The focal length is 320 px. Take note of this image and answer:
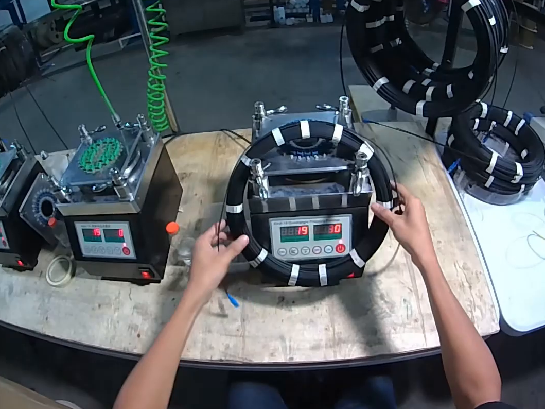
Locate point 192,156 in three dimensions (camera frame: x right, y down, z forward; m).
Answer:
(-0.259, -0.155, 0.996)

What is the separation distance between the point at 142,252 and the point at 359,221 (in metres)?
0.446

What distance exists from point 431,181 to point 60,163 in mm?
1185

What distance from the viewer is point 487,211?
2.573ft

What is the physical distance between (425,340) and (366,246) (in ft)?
0.826

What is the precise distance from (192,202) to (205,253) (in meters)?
0.386

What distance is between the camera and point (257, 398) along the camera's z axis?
0.634 metres

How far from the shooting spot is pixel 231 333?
629 millimetres

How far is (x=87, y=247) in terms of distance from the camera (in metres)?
0.637

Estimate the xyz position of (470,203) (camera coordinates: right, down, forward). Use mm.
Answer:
(588, 0, 809)

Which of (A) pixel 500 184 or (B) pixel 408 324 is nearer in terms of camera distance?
(B) pixel 408 324

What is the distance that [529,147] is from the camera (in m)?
0.755

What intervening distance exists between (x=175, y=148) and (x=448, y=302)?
0.922 meters

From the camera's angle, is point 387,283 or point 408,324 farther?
point 387,283

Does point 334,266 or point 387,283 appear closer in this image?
point 334,266

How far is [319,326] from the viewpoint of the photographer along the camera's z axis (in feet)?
2.031

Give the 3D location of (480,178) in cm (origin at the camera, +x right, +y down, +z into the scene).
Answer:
(59.7, -7.1, 76.2)

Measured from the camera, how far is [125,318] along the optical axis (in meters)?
0.665

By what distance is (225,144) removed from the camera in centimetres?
101.7

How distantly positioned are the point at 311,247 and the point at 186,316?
0.862 feet

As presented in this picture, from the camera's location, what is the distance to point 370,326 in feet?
1.992
